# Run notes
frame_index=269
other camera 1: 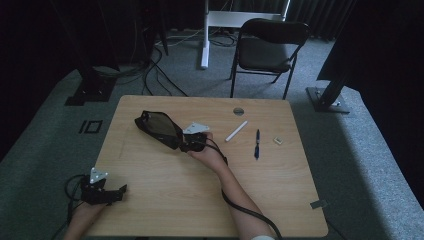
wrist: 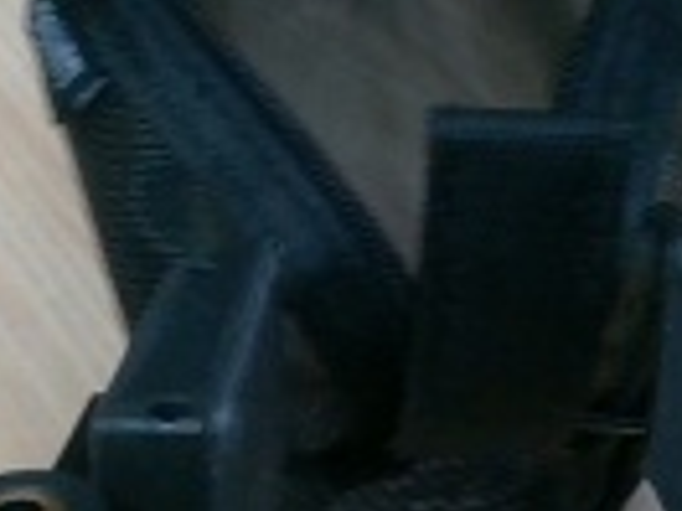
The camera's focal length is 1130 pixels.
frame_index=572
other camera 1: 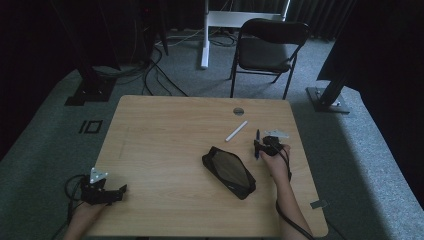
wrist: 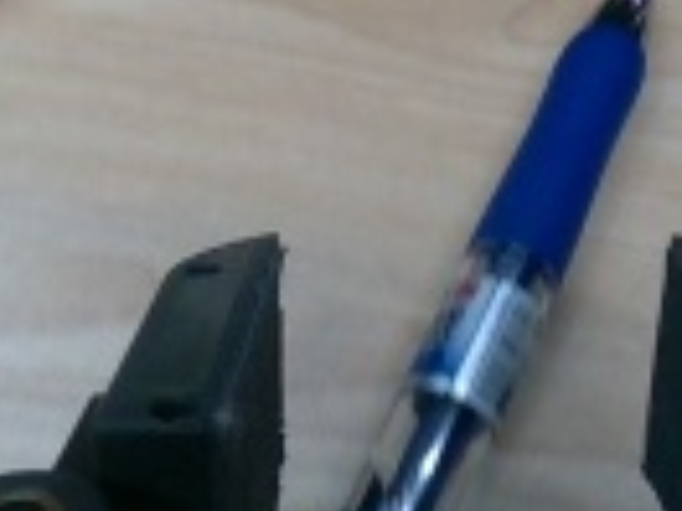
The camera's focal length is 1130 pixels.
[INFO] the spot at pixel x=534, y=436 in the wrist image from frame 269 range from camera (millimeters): 109
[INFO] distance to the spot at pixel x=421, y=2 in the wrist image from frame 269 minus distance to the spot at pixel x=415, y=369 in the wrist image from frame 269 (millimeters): 142
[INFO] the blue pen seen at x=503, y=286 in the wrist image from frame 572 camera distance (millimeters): 124
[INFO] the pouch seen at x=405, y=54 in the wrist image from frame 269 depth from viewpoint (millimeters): 234
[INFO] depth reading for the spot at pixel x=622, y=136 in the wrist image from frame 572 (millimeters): 150
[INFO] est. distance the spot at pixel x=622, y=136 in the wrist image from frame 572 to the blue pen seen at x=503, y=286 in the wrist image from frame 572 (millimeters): 38
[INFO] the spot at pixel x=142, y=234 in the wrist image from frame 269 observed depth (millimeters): 114
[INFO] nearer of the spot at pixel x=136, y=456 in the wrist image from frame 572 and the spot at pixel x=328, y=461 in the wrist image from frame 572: spot at pixel x=136, y=456 in the wrist image from frame 572
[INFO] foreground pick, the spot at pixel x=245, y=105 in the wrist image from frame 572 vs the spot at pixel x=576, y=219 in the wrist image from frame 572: spot at pixel x=576, y=219 in the wrist image from frame 572
